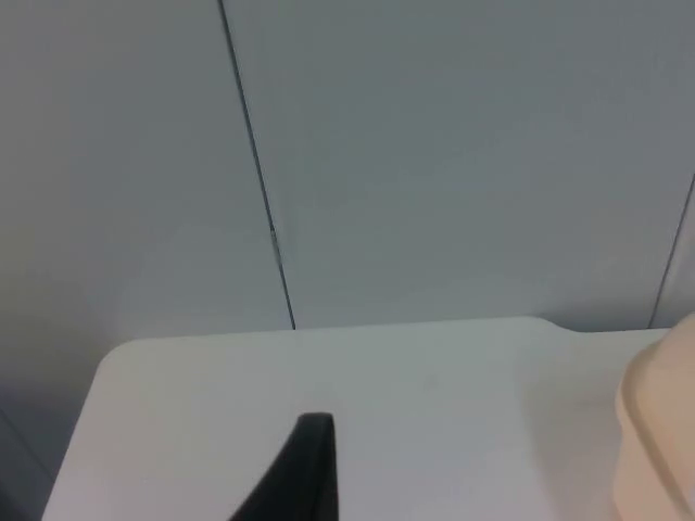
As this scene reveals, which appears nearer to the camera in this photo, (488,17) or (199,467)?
(488,17)

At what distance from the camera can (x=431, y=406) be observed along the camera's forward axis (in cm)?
66.2

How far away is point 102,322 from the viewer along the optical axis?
748mm

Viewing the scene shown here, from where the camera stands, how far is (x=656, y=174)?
2.021 ft

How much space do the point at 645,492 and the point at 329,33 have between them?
1.359 feet

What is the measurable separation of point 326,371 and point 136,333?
227 millimetres

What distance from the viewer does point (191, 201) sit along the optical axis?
24.93 inches

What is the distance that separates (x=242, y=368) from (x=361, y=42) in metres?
0.367

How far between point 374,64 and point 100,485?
1.480 feet

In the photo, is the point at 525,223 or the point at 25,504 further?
the point at 25,504

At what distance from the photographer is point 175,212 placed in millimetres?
642

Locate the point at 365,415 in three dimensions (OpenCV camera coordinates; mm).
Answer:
(14, 142, 660)

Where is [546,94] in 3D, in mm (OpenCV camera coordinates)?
(163, -148, 561)

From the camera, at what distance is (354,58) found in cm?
53.6

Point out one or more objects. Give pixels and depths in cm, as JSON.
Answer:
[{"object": "box", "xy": [662, 435], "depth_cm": 46.4}]

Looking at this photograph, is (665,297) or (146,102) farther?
(665,297)

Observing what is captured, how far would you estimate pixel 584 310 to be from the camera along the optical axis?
74.0cm

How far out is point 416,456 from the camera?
61.9 cm
